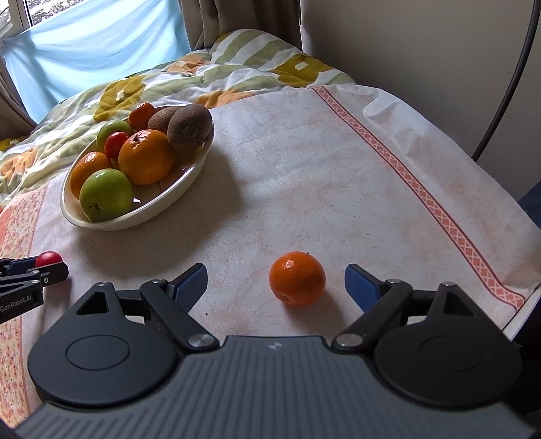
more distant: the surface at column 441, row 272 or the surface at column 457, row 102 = surface at column 457, row 102
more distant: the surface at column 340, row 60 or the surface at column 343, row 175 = surface at column 340, row 60
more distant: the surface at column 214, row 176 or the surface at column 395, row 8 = surface at column 395, row 8
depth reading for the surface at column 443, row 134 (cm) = 19.5
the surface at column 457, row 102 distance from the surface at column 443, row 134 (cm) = 56.9
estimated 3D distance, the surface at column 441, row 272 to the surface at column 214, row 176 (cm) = 23.1
